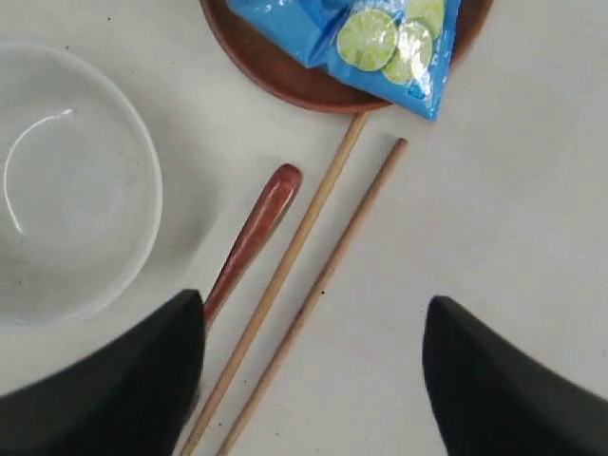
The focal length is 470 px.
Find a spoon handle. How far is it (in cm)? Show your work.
Location: (257, 233)
Edge pixels: (237, 239), (258, 251)
Apparent size = sqrt((258 - 237)**2 + (251 - 239)**2) = 24 px
True size ~ 1.4 cm
Distance from the camera = focal length * true size / apparent size = 470 * 1.4 / 24 = 27.4 cm
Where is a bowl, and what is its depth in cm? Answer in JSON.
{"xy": [66, 181], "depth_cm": 25.5}
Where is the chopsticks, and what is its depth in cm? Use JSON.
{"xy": [294, 249], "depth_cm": 26.2}
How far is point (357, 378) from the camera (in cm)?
27.2
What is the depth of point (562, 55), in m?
0.251
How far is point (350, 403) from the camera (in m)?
0.274
